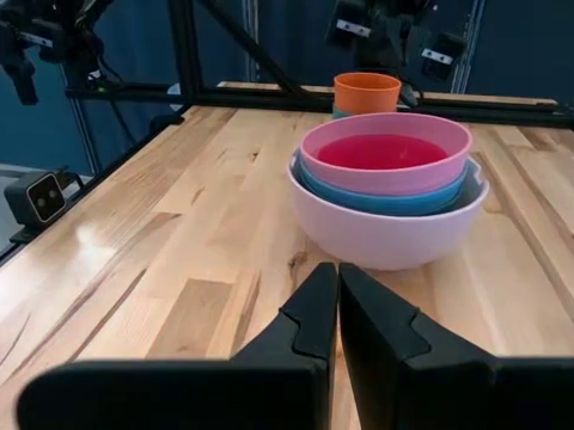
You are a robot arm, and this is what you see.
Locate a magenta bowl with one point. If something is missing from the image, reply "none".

(x=382, y=151)

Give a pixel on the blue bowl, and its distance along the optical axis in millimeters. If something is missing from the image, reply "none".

(x=447, y=196), 305 mm

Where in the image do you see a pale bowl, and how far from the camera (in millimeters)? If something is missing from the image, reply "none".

(x=385, y=233), 292 mm

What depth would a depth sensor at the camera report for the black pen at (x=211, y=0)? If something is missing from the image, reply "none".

none

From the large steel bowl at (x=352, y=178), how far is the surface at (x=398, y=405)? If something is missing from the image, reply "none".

none

